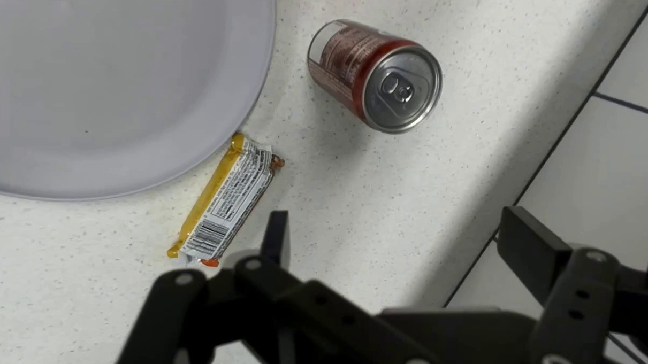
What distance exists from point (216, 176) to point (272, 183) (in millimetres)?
55

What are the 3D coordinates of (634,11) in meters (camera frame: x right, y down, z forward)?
(0.323, -0.178, 0.408)

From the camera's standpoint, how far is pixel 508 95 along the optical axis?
403 mm

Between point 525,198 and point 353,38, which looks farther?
point 525,198

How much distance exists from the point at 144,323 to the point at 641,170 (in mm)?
465

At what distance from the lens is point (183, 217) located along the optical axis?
34.0 cm

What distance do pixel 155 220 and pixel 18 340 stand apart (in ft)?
0.538

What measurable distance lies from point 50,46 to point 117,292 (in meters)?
0.216

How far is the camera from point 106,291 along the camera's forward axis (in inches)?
13.73

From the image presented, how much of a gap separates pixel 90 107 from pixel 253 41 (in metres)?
0.122

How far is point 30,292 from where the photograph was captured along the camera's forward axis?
32.4 centimetres

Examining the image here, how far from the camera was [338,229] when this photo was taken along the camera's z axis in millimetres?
411

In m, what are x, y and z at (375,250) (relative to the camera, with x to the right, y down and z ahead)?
(0.058, 0.079, 0.447)

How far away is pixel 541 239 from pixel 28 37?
296 millimetres

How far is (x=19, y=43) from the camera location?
0.782ft

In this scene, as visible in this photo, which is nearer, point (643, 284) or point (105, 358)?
point (643, 284)

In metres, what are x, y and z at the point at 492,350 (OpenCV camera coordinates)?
(0.035, 0.035, 0.082)

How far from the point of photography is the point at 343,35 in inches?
10.44

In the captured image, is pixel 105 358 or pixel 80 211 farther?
pixel 105 358

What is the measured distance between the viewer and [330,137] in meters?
0.354

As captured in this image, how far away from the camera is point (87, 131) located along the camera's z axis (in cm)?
27.7

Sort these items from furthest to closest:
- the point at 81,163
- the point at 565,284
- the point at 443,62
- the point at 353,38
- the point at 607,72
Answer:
1. the point at 607,72
2. the point at 443,62
3. the point at 81,163
4. the point at 353,38
5. the point at 565,284

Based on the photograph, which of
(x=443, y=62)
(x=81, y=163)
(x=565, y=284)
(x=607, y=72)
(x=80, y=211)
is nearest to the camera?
(x=565, y=284)
